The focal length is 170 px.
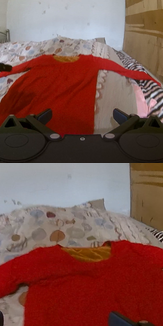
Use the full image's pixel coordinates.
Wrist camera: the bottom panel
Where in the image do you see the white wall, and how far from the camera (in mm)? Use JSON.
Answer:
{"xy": [21, 174], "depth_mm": 1326}

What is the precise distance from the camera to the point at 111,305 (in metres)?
0.291

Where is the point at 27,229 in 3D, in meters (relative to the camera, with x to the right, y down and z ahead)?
(-0.209, -0.063, 0.628)

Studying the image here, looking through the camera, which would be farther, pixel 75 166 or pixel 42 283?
pixel 75 166

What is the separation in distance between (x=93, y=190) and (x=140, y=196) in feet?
1.445

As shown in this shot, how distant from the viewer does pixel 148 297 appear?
0.303m

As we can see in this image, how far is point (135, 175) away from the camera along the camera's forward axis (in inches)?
55.86

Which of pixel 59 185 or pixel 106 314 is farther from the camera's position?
pixel 59 185

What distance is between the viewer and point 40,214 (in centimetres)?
70.9

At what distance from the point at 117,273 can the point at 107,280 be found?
1.57 inches

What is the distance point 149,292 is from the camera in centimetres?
31.8

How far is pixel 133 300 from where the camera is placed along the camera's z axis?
29.9cm

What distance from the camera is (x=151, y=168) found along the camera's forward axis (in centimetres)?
115.1

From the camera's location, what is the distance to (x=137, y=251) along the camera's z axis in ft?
1.711

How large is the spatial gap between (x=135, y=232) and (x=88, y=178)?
3.205ft

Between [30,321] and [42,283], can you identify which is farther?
[42,283]

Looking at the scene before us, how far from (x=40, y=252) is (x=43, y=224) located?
0.220 m

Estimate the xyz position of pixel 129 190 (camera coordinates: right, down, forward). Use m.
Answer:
(0.504, -0.557, 1.579)
